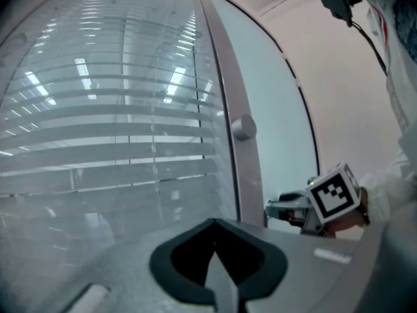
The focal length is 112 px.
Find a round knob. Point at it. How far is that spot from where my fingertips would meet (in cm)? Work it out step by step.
Where the fingertips would meet: at (217, 213), depth ≈ 11.0 cm
Round knob: at (244, 127), depth ≈ 11.4 cm
Ahead = object depth - fingertip depth = 11.4 - 11.0 = 0.4 cm
Right of the fingertips ≈ 2.9 cm
Down from the fingertips ≈ -9.0 cm
Total distance = sqrt(ahead^2 + right^2 + down^2) = sqrt(0.4^2 + 2.9^2 + (-9.0)^2) = 9.5 cm
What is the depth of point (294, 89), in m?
0.547
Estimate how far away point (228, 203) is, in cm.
12.2
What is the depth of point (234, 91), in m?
0.137
